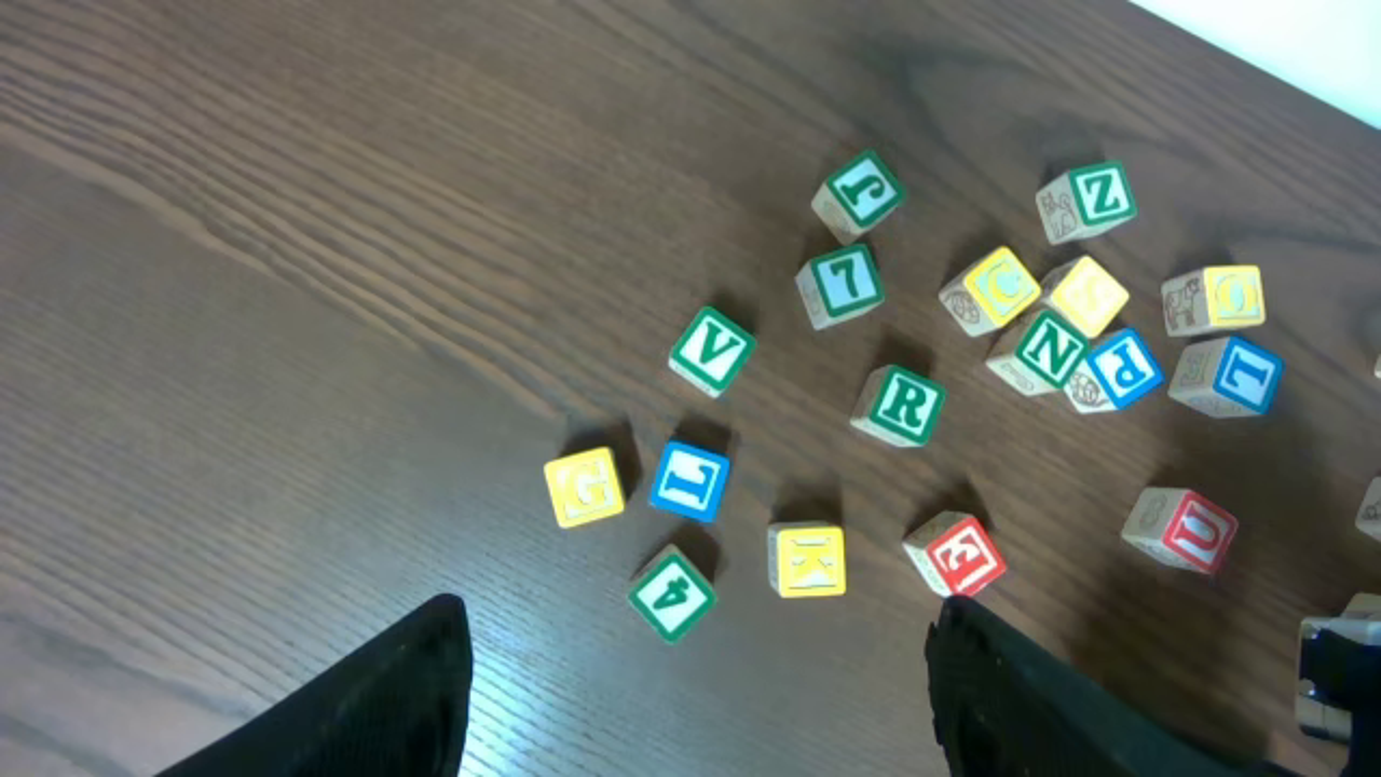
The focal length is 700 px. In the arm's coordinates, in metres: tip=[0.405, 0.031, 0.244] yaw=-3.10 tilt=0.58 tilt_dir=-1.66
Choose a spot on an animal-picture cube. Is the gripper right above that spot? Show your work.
Animal-picture cube: at (859, 195)
Spot straight below the gripper: (648, 520)
Gap right in the image ≈ 0.098 m
Gap up in the image ≈ 0.156 m
Image right, in the arm's axes = (cos(yaw), sin(yaw)) = (cos(-3.10), sin(-3.10)) = (-0.999, -0.042)
Image up, in the arm's axes = (-sin(yaw), cos(yaw)) = (0.042, -0.999)
Move = gap right × image right + gap up × image up = 0.098 × (-0.999, -0.042) + 0.156 × (0.042, -0.999) = (-0.091, -0.160) m
Goal = tip + move = (0.405, 0.031) + (-0.091, -0.160) = (0.314, -0.129) m
Length of the move = √((-0.091)² + (-0.160)²) = 0.184 m
Lined up (within 0.02 m)? 0.184 ≥ 0.02, so no
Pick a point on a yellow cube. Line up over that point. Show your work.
Yellow cube: at (583, 475)
Spot straight below the gripper: (648, 520)
Gap right in the image ≈ -0.030 m
Gap up in the image ≈ 0.021 m
Image right, in the arm's axes = (cos(yaw), sin(yaw)) = (cos(-3.10), sin(-3.10)) = (-0.999, -0.042)
Image up, in the arm's axes = (-sin(yaw), cos(yaw)) = (0.042, -0.999)
Move = gap right × image right + gap up × image up = -0.030 × (-0.999, -0.042) + 0.021 × (0.042, -0.999) = (0.031, -0.020) m
Goal = tip + move = (0.405, 0.031) + (0.031, -0.020) = (0.436, 0.011) m
Length of the move = √(0.031² + (-0.020)²) = 0.037 m
Lined up already (within 0.02 m)? 0.037 ≥ 0.02, so no
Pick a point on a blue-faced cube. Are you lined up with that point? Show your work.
Blue-faced cube: at (693, 471)
Spot straight below the gripper: (648, 520)
Gap right in the image ≈ 0.019 m
Gap up in the image ≈ 0.024 m
Image right, in the arm's axes = (cos(yaw), sin(yaw)) = (cos(-3.10), sin(-3.10)) = (-0.999, -0.042)
Image up, in the arm's axes = (-sin(yaw), cos(yaw)) = (0.042, -0.999)
Move = gap right × image right + gap up × image up = 0.019 × (-0.999, -0.042) + 0.024 × (0.042, -0.999) = (-0.018, -0.025) m
Goal = tip + move = (0.405, 0.031) + (-0.018, -0.025) = (0.387, 0.006) m
Length of the move = √((-0.018)² + (-0.025)²) = 0.031 m
Lined up (within 0.02 m)? 0.031 ≥ 0.02, so no
